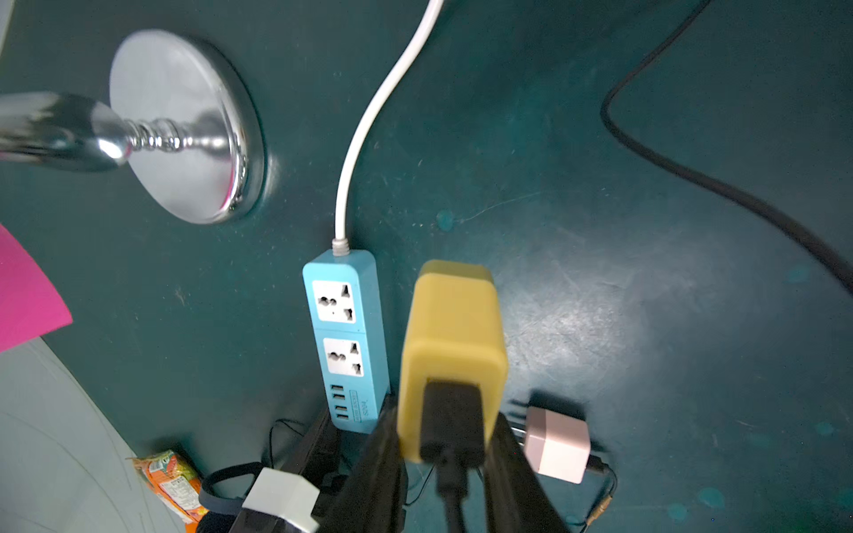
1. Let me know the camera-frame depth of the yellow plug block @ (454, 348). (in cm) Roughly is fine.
I'd say 7 centimetres.
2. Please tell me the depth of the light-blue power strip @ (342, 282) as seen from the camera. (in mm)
Close to 232 millimetres.
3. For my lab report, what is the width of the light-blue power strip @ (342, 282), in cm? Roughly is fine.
It measures about 6 centimetres.
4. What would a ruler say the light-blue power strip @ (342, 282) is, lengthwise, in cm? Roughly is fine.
Best guess, 16 centimetres.
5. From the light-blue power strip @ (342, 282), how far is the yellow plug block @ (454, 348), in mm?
Estimated: 176 millimetres.
